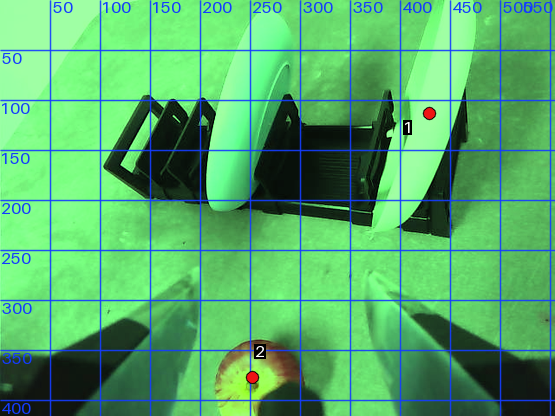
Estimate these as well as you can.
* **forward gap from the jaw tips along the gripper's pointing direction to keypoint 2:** 0.13m
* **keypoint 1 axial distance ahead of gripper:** 0.12m
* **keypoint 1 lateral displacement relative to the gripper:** Right by 0.09m
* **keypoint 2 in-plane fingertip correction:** Left by 0.02m / down by 0.17m
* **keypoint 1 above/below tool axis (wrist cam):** Up by 0.04m
